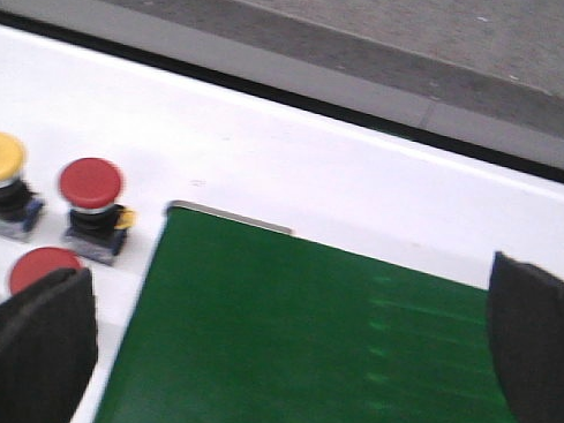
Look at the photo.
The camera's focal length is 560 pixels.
Quick one: depth of point (558, 62)? Answer in cm.

47.7 centimetres

Of point (532, 306) and point (50, 256), is the latter farther from the camera?

Yes

depth of point (144, 252)
Answer in cm.

40.2 centimetres

